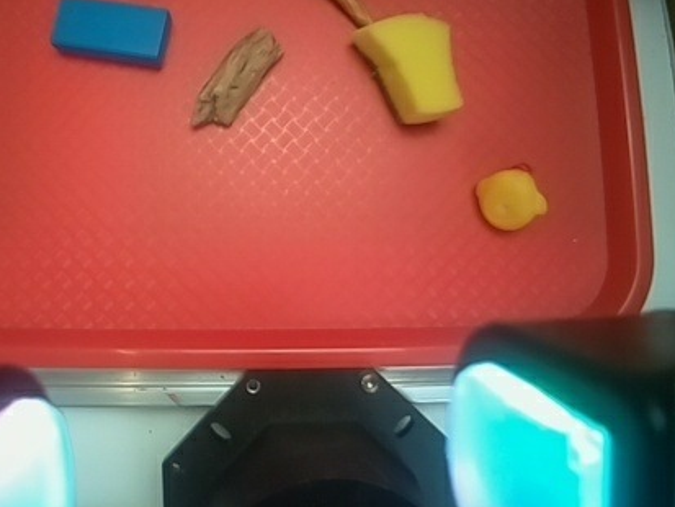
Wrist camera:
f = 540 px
Camera distance of point (401,84)?
A) 28 centimetres
B) 53 centimetres
A
Compute the norm of the vector from point (273,203) to the sponge located at (411,69).
A) 10 centimetres
B) 5 centimetres
C) 47 centimetres
D) 22 centimetres
A
How far is the sponge located at (411,69) from where the picture was taken?
A) 42 centimetres
B) 28 centimetres
B
Between point (543,41) and point (223,69), which is at greater depth?
A) point (543,41)
B) point (223,69)
A
Roughly how far is point (223,69) from point (190,399) in the actual scene?
A) 5 centimetres
B) 18 centimetres
C) 9 centimetres
B
Distance, point (401,84) to point (275,116)?
A) 13 centimetres
B) 7 centimetres
B
